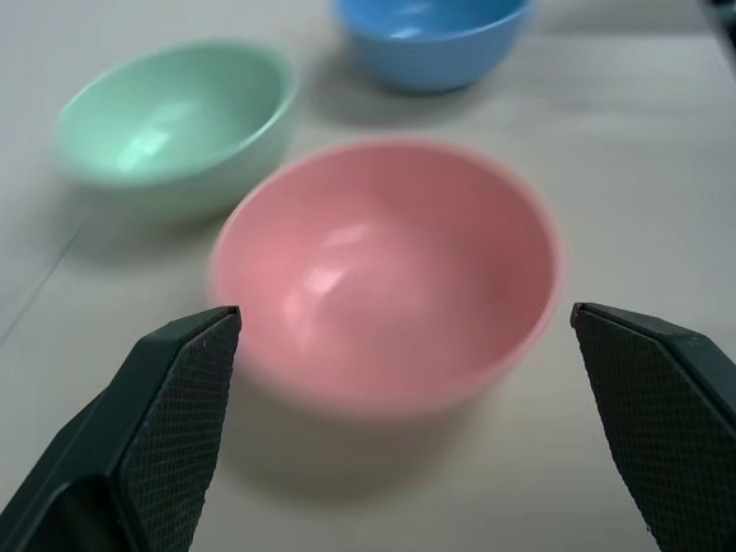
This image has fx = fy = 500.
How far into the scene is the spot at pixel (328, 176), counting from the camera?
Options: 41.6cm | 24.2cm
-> 24.2cm
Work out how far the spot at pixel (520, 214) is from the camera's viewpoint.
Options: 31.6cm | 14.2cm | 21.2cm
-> 21.2cm
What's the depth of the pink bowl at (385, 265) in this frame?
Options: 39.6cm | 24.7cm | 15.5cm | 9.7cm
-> 24.7cm
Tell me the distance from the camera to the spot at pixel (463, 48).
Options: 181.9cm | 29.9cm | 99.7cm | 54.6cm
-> 29.9cm
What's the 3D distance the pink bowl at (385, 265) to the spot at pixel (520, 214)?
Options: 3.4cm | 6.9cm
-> 6.9cm
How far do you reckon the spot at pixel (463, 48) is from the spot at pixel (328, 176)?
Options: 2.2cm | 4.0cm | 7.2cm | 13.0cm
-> 13.0cm
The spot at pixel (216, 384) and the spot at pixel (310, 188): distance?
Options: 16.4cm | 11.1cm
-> 16.4cm
